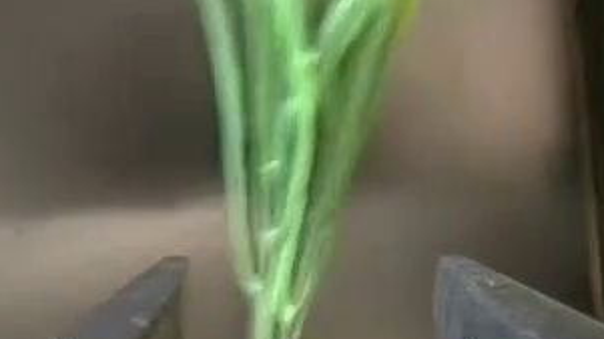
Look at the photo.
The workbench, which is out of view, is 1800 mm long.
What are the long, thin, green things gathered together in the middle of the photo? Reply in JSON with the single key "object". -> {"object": "plant stems"}
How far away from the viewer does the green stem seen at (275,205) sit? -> 17.3 centimeters
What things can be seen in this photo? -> A bunch of green stems, two gripper fingers and a blurry brownish background are in view.
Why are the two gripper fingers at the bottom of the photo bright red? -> They aren't bright red; they are dark grey.
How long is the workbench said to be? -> 1800 mm
